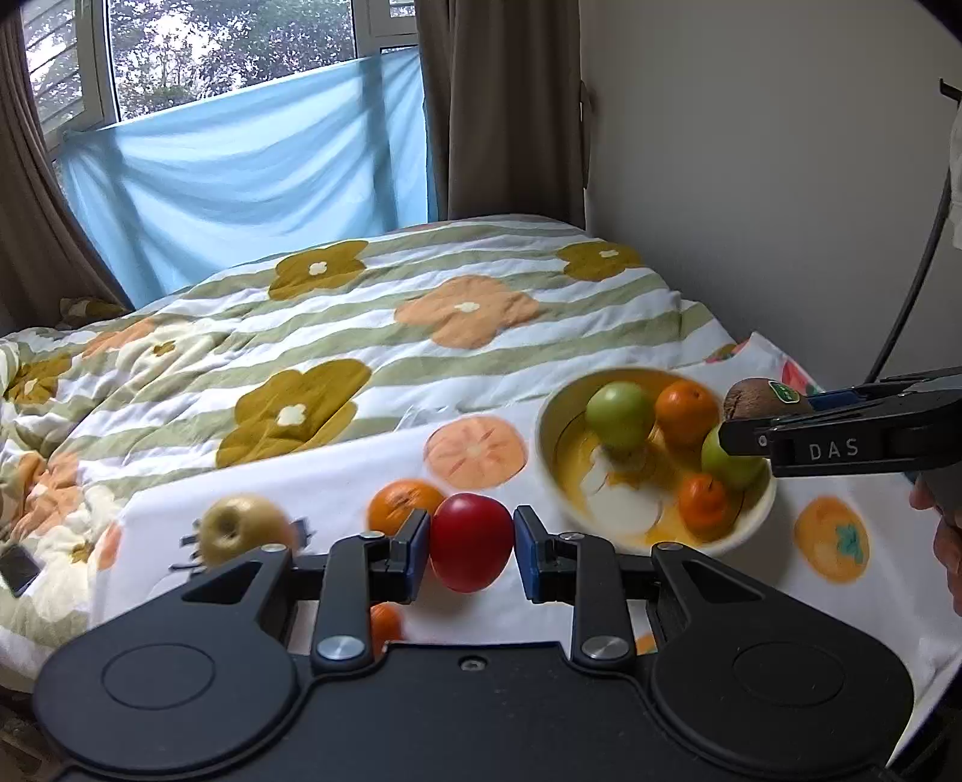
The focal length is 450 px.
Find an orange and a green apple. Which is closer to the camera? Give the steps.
Orange: pixel (398, 498), depth ≈ 27.9 cm
Green apple: pixel (619, 414), depth ≈ 32.8 cm
Comparison: 27.9 < 32.8
Closer to the camera: orange
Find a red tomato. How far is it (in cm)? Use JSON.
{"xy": [472, 530], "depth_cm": 13.8}
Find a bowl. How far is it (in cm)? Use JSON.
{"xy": [563, 438], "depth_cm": 36.3}
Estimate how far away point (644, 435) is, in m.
0.33
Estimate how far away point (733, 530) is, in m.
0.28
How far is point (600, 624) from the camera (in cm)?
6.8
